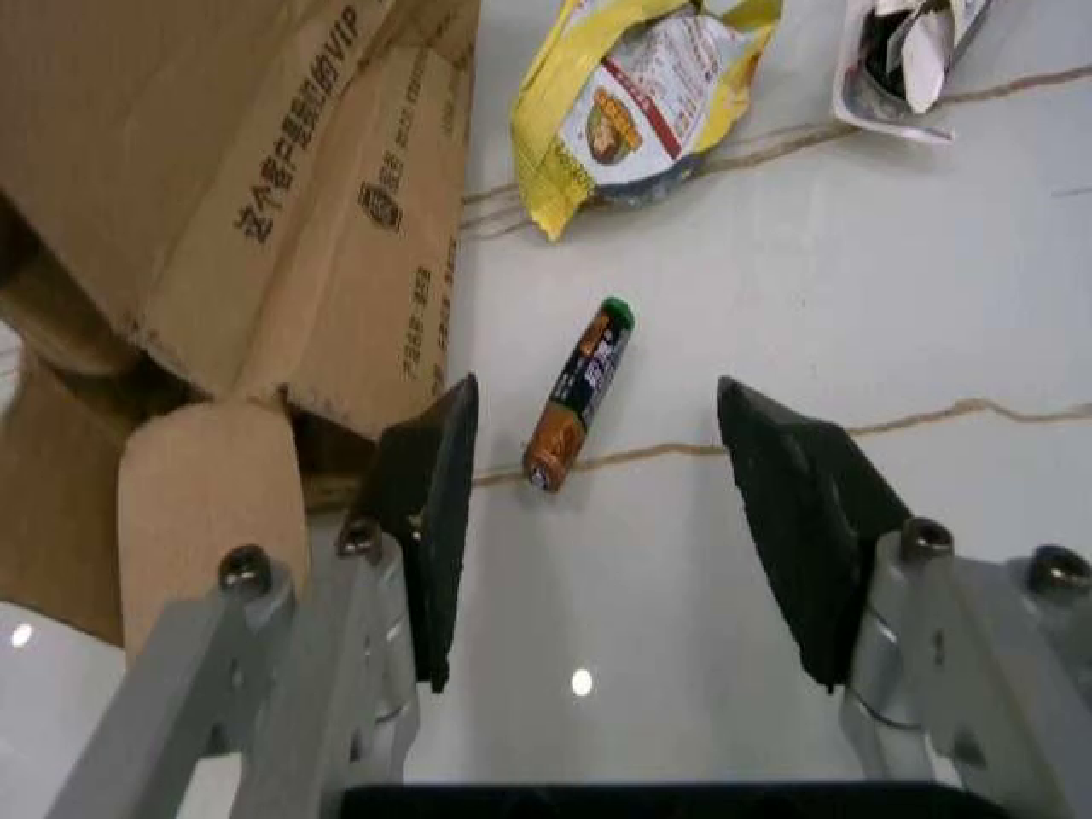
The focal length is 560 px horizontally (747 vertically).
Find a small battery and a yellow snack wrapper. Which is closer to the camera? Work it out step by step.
Small battery: at (577, 396), depth ≈ 13.0 cm
Yellow snack wrapper: at (657, 86), depth ≈ 16.6 cm
Depths: 13.0 < 16.6
Closer to the camera: small battery
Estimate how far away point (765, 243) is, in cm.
15.8
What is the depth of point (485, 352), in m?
0.153
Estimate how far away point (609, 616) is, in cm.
11.1
